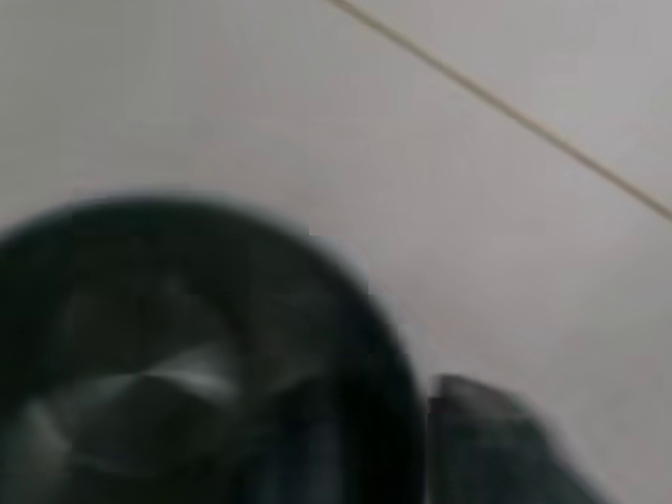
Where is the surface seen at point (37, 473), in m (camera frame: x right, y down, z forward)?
(-0.046, 0.034, 0.107)

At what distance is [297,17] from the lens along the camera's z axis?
0.183m

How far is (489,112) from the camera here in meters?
0.185

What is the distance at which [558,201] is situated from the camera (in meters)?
0.182

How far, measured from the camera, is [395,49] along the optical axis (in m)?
0.185

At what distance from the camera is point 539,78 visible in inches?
7.46

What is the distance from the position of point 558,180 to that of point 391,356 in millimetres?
105

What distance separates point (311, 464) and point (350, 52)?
5.19 inches

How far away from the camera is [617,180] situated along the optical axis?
0.186m

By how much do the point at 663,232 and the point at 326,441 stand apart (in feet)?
0.456

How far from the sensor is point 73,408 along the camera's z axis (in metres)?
0.115

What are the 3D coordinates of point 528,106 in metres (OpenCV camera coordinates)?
(0.047, -0.036, 0.187)

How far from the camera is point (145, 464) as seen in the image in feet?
0.394

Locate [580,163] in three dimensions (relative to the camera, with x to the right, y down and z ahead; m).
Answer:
(0.060, -0.021, 0.185)

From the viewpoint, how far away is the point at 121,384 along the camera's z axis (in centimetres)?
11.9
